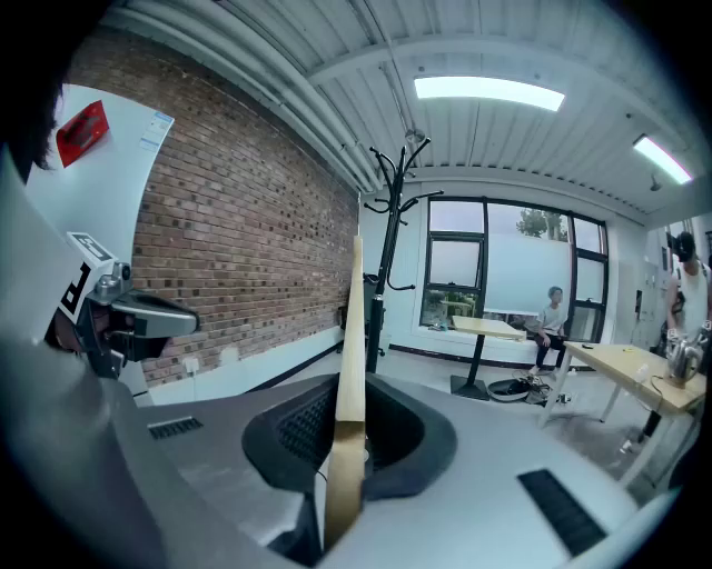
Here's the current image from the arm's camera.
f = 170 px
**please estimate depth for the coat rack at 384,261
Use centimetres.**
69.0 cm

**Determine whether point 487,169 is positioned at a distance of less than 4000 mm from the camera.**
yes

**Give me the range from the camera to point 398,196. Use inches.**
26.5 in

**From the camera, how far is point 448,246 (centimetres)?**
250.8 cm

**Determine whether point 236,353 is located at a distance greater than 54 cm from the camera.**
yes

